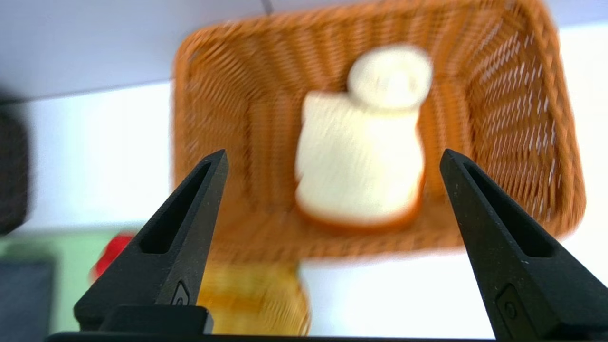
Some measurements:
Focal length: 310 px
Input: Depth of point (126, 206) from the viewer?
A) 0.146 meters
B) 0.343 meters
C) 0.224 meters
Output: B
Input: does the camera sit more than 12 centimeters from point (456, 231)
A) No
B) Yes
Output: B
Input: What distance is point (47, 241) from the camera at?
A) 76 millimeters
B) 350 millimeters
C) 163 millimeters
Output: B
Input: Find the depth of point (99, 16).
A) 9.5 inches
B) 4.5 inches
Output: A
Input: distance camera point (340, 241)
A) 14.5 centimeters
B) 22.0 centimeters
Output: B
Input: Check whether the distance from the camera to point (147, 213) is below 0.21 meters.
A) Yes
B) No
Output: B
